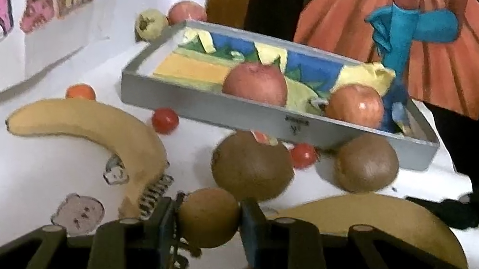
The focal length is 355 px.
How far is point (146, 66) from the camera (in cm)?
43.2
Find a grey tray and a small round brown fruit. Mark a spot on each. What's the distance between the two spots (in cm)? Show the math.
Grey tray: pixel (203, 102), depth ~ 35.3 cm
Small round brown fruit: pixel (210, 217), depth ~ 13.6 cm
Difference across the image ~ 5.7 cm
Depth difference = 35.3 - 13.6 = 21.7 cm
Total distance = sqrt(difference across the image**2 + depth difference**2) = sqrt(5.7**2 + 21.7**2) = 22.4 cm
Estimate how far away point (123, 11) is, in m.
0.489
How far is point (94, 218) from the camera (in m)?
0.232
